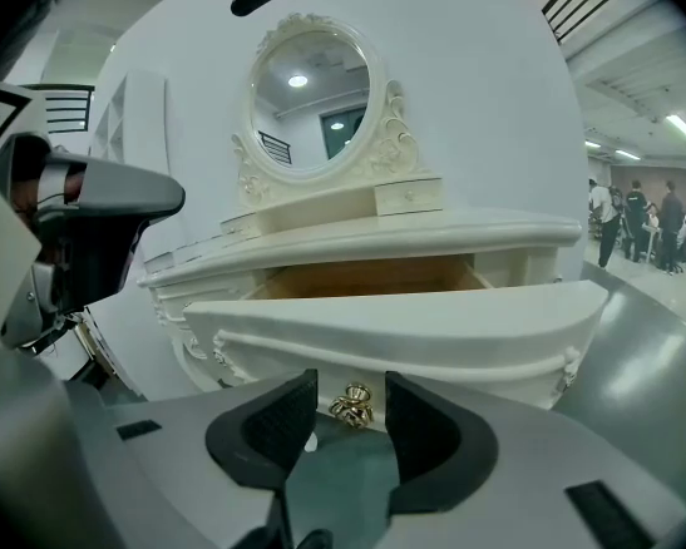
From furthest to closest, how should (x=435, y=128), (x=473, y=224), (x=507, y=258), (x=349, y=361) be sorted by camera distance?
1. (x=435, y=128)
2. (x=507, y=258)
3. (x=473, y=224)
4. (x=349, y=361)

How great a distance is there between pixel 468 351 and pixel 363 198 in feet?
1.579

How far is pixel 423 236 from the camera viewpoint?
17.0cm

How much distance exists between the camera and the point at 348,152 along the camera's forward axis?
0.522 metres

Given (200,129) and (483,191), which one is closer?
(483,191)

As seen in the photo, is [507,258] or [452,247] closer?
[452,247]

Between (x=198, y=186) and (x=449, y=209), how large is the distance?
3.402 feet

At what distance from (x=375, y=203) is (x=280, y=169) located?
36.4 cm

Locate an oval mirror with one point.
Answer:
(312, 89)

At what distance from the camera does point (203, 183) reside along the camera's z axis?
2.368ft

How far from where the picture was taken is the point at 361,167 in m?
0.536

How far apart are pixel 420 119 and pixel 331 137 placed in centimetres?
28.9

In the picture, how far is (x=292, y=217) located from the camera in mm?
592

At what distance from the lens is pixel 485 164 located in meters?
0.441

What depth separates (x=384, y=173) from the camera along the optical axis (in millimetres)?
526

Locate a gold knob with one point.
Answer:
[350,406]

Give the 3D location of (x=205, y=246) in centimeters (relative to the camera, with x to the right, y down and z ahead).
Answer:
(-34.8, -7.2, 41.8)

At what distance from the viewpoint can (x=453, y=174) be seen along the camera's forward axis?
478 mm

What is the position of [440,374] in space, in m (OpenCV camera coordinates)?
(0.054, 0.056, 0.091)
